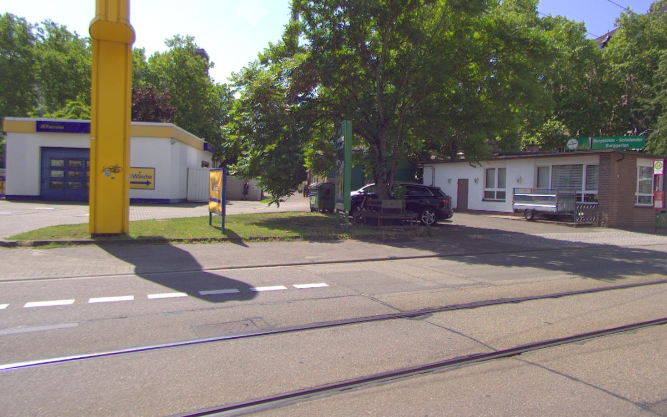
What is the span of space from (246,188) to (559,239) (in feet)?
92.4

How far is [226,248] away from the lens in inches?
402

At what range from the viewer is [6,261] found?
8092mm

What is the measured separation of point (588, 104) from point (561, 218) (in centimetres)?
3498

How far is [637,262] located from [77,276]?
1137 cm

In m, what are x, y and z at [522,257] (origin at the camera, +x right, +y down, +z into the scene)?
(4.42, 1.10, 10.62)

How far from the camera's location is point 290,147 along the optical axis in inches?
555

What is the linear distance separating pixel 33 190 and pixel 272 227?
64.8 ft

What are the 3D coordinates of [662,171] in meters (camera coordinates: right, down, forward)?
(16.74, -1.80, 23.19)

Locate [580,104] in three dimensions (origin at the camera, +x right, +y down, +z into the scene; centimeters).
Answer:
(2794, -1128, 5110)

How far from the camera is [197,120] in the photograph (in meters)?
47.6

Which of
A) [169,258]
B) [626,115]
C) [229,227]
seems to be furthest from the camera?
[626,115]

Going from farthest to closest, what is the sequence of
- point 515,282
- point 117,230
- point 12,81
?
1. point 12,81
2. point 117,230
3. point 515,282

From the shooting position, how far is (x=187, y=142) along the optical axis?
30.3m

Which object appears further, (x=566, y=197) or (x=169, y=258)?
(x=566, y=197)

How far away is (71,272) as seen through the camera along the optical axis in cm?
737

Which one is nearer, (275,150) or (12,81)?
(275,150)

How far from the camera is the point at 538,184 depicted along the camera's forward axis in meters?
24.1

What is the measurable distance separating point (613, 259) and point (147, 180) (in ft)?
75.4

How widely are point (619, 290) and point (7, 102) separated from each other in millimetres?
53012

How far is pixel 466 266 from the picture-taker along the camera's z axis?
9148 mm

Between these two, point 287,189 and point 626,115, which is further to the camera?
point 626,115

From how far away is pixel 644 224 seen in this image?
1973 centimetres
